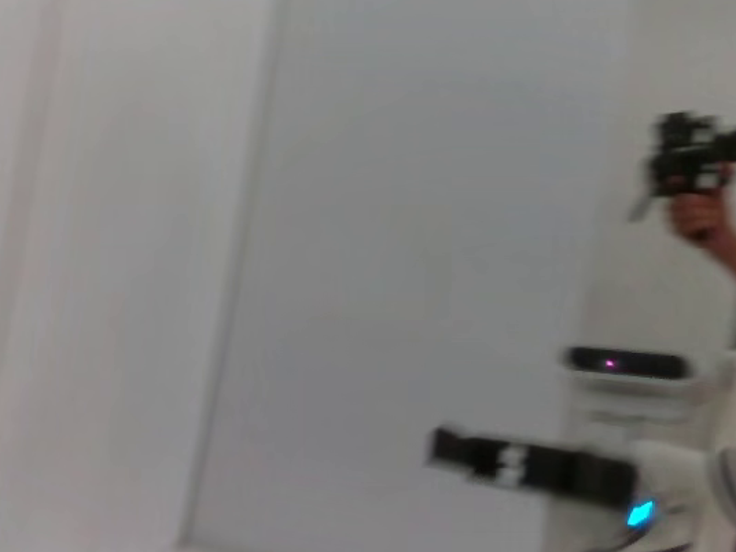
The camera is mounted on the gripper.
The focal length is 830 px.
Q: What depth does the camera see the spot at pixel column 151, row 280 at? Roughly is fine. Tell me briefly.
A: 0.78 metres, roughly.
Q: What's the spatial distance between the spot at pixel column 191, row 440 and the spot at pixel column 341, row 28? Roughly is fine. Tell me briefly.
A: Estimated: 0.49 metres.
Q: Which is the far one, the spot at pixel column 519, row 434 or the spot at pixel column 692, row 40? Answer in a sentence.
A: The spot at pixel column 692, row 40 is further.
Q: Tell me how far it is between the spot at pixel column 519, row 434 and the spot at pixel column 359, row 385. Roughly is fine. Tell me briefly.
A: Somewhere around 0.18 metres.
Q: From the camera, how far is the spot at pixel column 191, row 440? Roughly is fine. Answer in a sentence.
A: Its depth is about 0.91 metres.
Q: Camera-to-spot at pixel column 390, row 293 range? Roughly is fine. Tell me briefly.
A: Looks like 0.93 metres.
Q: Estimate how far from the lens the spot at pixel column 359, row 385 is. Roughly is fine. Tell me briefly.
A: Somewhere near 0.92 metres.
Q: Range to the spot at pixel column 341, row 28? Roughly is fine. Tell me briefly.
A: About 0.96 metres.
